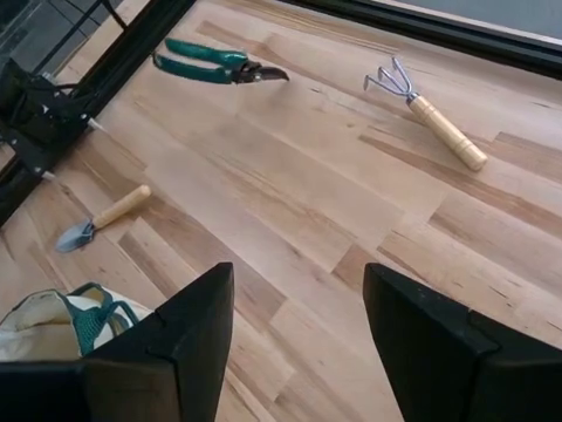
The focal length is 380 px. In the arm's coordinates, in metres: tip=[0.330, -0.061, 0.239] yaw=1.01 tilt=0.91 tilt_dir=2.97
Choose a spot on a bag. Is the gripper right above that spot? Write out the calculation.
Bag: pixel (57, 326)
Where the gripper would land: (413, 354)
Error right in the picture ≈ -0.294 m
Error up in the picture ≈ 0.026 m
Picture right, in the arm's axes = (cos(yaw), sin(yaw)) = (cos(1.01), sin(1.01)) = (0.532, 0.847)
Picture up, in the arm's axes = (-sin(yaw), cos(yaw)) = (-0.847, 0.532)
Move = error right · picture right + error up · picture up = -0.294 · (0.532, 0.847) + 0.026 · (-0.847, 0.532) = (-0.178, -0.235) m
Goal = tip + move = (0.330, -0.061) + (-0.178, -0.235) = (0.152, -0.296) m
Distance to move = √((-0.178)² + (-0.235)²) = 0.295 m
Lined up (within 0.02 m)? 0.295 ≥ 0.02, so no
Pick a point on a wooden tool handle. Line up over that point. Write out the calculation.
Wooden tool handle: pixel (445, 130)
Where the gripper would land: (413, 354)
Error right in the picture ≈ 0.063 m
Error up in the picture ≈ 0.195 m
Picture right, in the arm's axes = (cos(yaw), sin(yaw)) = (cos(1.01), sin(1.01)) = (0.532, 0.847)
Picture up, in the arm's axes = (-sin(yaw), cos(yaw)) = (-0.847, 0.532)
Move = error right · picture right + error up · picture up = 0.063 · (0.532, 0.847) + 0.195 · (-0.847, 0.532) = (-0.132, 0.157) m
Goal = tip + move = (0.330, -0.061) + (-0.132, 0.157) = (0.198, 0.096) m
Distance to move = √((-0.132)² + 0.157²) = 0.205 m
Lined up before moving (within 0.02 m)? 0.205 ≥ 0.02, so no
